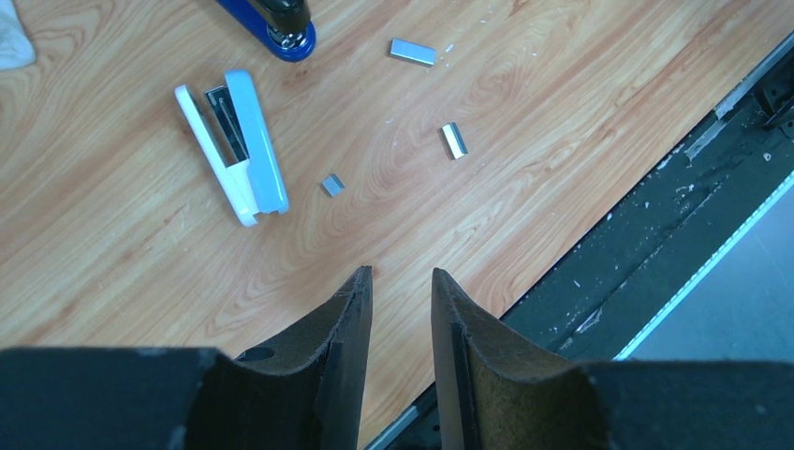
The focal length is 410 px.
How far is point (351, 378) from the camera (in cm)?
8.7
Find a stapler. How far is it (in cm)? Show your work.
Pixel: (246, 171)
Edges: (214, 88), (263, 212)
Size in pixels = √((263 - 214)² + (212 - 88)²) = 133 px
Physical size ≈ 9.1 cm
Depth = focal length · physical size / size in pixels = 410 · 9.1 / 133 = 28.1 cm
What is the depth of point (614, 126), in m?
0.38
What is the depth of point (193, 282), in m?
0.31
